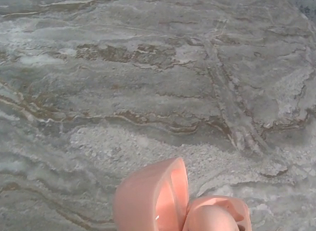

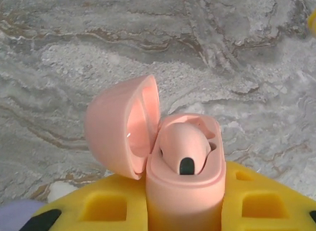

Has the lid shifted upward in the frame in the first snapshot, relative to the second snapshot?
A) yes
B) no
B

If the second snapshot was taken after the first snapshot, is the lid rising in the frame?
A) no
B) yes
B

